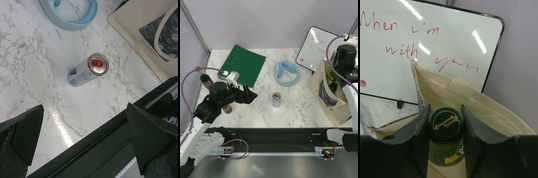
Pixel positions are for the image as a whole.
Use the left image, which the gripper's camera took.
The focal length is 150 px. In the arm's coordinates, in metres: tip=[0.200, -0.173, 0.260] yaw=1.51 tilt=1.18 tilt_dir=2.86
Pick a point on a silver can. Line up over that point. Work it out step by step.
Silver can: pixel (89, 69)
Going straight down, the gripper lands at: (39, 119)
Offset right in the image ≈ 0.074 m
Offset up in the image ≈ 0.100 m
Image right, in the arm's axes = (cos(yaw), sin(yaw)) = (cos(1.51), sin(1.51)) = (0.061, 0.998)
Image up, in the arm's axes = (-sin(yaw), cos(yaw)) = (-0.998, 0.061)
Move = offset right × image right + offset up × image up = 0.074 × (0.061, 0.998) + 0.100 × (-0.998, 0.061) = (-0.095, 0.080) m
Target = tip + move = (0.200, -0.173) + (-0.095, 0.080) = (0.105, -0.093) m
Length of the move = √((-0.095)² + 0.080²) = 0.124 m
Lined up before moving (within 0.02 m)? 0.124 ≥ 0.02, so no
